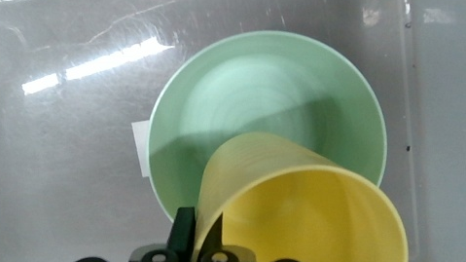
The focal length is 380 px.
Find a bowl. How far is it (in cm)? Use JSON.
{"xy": [258, 98], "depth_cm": 22.8}
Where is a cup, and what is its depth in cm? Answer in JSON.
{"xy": [316, 225], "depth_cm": 19.7}
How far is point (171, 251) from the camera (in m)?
0.122
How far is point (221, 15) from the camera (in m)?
0.220
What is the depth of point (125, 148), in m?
0.234
